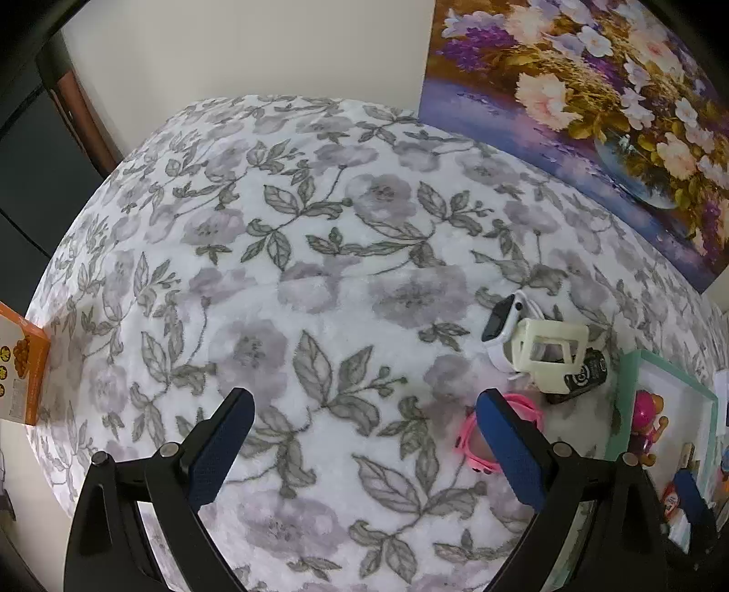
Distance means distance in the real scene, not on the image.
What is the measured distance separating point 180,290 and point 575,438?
36.4 centimetres

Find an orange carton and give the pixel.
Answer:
[23, 369]

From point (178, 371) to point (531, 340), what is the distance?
25.7 cm

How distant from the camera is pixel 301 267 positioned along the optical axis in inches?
8.68

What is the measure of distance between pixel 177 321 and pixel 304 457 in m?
0.153

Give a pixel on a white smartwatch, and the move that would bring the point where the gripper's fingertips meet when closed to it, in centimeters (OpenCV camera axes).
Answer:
(504, 326), offset (9.4, -2.6, 4.0)

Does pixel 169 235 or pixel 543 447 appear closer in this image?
pixel 543 447

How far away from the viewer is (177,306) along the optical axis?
20.5 centimetres

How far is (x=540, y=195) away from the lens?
0.841ft

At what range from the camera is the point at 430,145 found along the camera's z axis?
0.284m

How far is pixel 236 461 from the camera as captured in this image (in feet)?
0.536

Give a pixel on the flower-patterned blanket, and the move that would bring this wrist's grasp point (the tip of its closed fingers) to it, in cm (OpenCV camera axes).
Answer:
[319, 255], offset (-3.6, -8.2, 9.4)

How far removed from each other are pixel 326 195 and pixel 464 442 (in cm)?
24.0

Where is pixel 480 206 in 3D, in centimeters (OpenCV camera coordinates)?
(11.6, -10.6, 24.7)

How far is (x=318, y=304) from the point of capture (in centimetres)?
20.0

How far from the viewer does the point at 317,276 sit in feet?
0.712

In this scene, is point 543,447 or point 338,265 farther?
point 338,265

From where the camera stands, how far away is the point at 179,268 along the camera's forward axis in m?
0.221

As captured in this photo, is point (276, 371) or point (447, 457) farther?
point (276, 371)

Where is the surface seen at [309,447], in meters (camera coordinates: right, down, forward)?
(-0.036, 0.089, 0.169)
